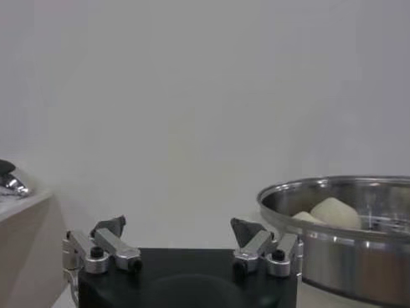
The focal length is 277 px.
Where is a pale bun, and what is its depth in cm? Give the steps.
Pixel: (336, 211)
Edges: (317, 205), (361, 226)
Size in the image = √((361 − 317)² + (226 − 205)²) = 49 px
Physical size ≈ 7.7 cm
Distance = focal length × physical size / size in the image = 277 × 7.7 / 49 = 43.5 cm
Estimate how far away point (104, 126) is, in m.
0.76
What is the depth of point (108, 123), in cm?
75.9
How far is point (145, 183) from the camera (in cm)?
75.5
